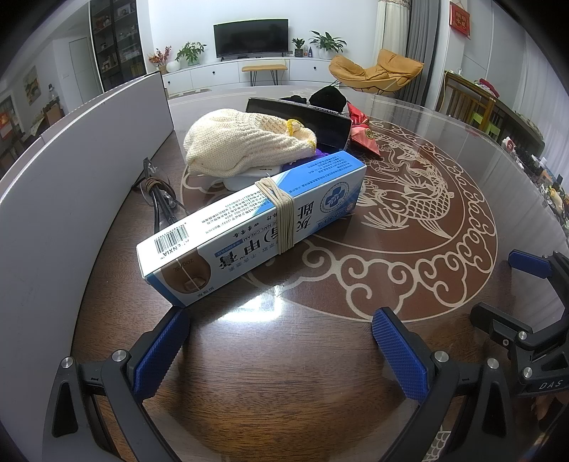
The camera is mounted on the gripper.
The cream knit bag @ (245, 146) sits 13.4 cm from the camera.
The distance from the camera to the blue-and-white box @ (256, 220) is 9.7 cm.
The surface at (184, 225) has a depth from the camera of 9.3 cm.
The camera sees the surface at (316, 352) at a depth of 10.0 cm.
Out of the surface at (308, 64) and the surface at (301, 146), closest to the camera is the surface at (301, 146).
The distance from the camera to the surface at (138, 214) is 15.9 cm.
